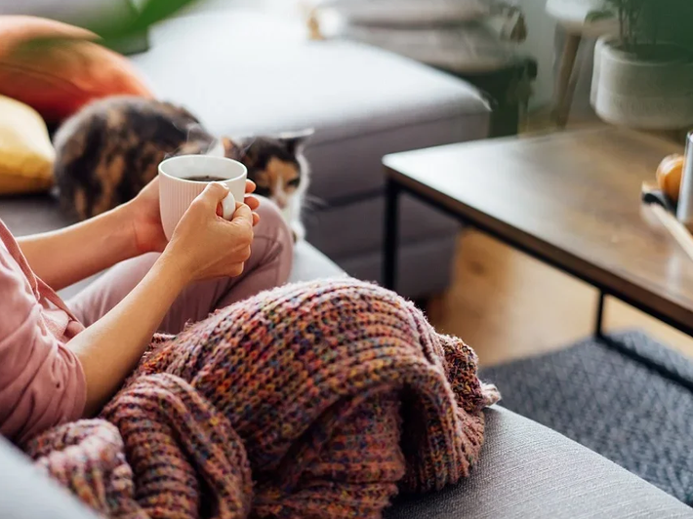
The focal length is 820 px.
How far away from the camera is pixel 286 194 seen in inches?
61.5

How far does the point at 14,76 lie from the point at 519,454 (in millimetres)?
814

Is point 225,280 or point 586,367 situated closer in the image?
point 225,280

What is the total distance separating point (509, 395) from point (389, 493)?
1114mm

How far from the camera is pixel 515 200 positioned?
1.42 m

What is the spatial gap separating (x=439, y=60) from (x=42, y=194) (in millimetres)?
1196

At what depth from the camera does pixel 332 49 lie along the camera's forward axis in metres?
2.17

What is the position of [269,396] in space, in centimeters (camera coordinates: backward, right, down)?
(-59, -6, 10)

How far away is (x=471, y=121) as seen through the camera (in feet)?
6.20

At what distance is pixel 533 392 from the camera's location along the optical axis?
1705 millimetres

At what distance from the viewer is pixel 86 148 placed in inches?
57.4

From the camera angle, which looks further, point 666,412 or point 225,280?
point 666,412

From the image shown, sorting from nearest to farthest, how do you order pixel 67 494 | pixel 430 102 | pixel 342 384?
pixel 67 494 → pixel 342 384 → pixel 430 102

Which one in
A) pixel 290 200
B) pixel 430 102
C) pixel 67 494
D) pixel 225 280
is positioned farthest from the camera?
pixel 430 102

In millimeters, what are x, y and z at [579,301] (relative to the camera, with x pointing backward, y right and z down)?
(-2133, 603, 110)

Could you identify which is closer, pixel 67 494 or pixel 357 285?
pixel 67 494

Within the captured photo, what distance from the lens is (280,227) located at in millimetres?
1050

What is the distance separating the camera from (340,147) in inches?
70.6

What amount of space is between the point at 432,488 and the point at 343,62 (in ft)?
4.96

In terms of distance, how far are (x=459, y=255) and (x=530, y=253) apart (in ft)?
3.37

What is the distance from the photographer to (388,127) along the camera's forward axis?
6.03 feet

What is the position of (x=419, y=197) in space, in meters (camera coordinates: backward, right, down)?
(-1.52, 0.13, -0.12)

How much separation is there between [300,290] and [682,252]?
809mm
